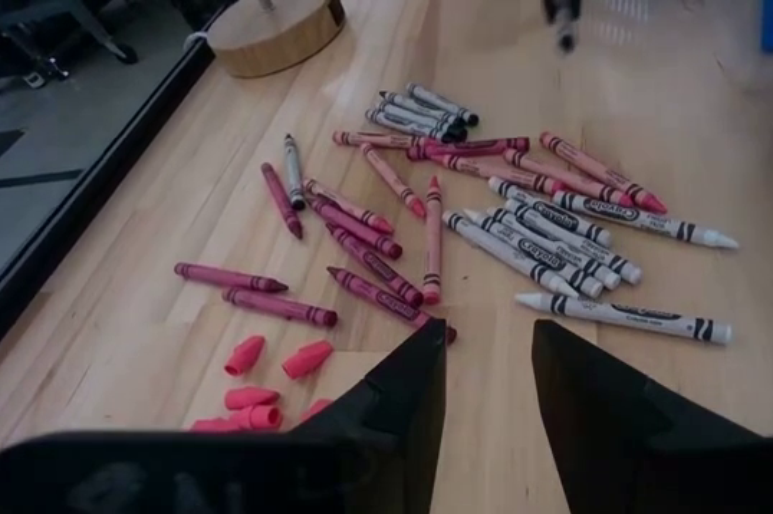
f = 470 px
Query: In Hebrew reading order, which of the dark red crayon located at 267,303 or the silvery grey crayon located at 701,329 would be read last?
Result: the dark red crayon
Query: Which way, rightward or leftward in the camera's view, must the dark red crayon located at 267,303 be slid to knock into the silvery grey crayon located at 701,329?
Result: rightward
